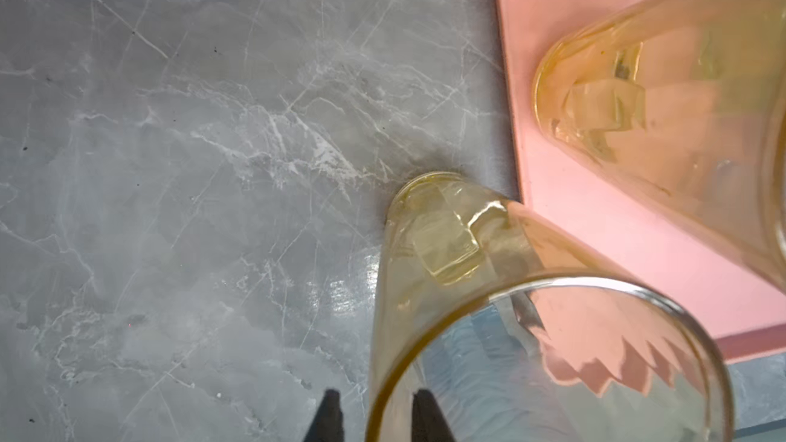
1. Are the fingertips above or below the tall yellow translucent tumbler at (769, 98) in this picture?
Below.
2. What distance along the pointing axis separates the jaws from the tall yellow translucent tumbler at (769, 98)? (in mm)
8 mm.
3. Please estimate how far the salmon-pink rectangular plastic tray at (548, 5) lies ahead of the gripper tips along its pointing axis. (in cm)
15.1 cm.
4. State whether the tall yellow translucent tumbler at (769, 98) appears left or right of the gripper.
Right.
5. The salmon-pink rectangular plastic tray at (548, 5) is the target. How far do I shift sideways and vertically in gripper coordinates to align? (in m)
Right 0.082 m; up 0.071 m.
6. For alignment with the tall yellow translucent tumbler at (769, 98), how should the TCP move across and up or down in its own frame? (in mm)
Right 69 mm; up 68 mm.
